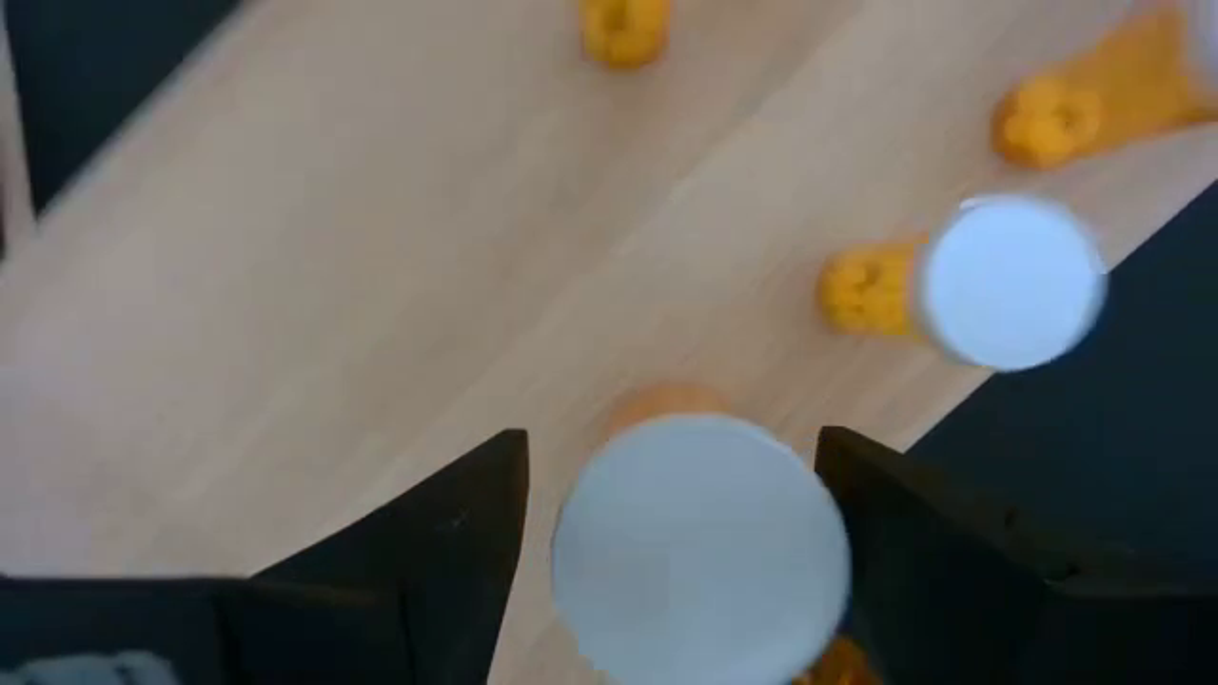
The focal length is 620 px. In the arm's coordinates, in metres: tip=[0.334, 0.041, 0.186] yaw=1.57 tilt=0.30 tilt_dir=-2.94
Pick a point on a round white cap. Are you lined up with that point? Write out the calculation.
Round white cap: at (703, 543)
Going straight down, the gripper lands at: (671, 448)
Offset right in the picture ≈ 0.004 m
Offset up in the picture ≈ -0.010 m
Picture right, in the arm's axes = (cos(yaw), sin(yaw)) = (cos(1.57), sin(1.57)) = (0.001, 1.000)
Picture up, in the arm's axes = (-sin(yaw), cos(yaw)) = (-1.000, 0.001)
Move = offset right × picture right + offset up × picture up = 0.004 × (0.001, 1.000) + (-0.010) × (-1.000, 0.001) = (0.010, 0.004) m
Goal = tip + move = (0.334, 0.041) + (0.010, 0.004) = (0.344, 0.045) m
Length of the move = √(0.010² + 0.004²) = 0.011 m
Lined up (within 0.02 m)? 0.011 < 0.02, so yes
